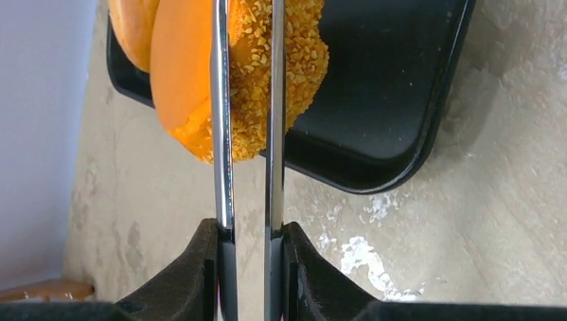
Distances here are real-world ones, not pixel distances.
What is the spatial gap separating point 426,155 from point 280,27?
0.10 m

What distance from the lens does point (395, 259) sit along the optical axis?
228 millimetres

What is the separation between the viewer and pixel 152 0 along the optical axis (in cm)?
31.0

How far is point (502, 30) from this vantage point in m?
0.19

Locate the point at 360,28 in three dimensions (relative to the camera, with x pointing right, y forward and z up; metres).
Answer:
(0.042, 0.234, 0.072)

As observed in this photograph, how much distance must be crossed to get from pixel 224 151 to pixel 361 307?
68 millimetres

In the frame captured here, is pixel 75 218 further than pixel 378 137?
Yes

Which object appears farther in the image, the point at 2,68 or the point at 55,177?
the point at 55,177

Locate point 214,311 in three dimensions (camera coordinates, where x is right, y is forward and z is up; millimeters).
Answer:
(-19, 106, -40)

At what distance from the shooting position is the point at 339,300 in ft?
0.26

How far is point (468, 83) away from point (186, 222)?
26.2cm

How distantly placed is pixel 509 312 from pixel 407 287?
0.20m

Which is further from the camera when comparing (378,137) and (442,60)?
(378,137)

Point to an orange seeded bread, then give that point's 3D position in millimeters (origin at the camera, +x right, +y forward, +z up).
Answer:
[256, 60], at (-8, 128, 31)

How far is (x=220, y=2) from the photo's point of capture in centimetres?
12.5

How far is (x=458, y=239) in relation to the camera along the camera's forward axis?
0.668 feet

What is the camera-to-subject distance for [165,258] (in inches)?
15.77

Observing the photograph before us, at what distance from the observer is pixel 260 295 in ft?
1.00
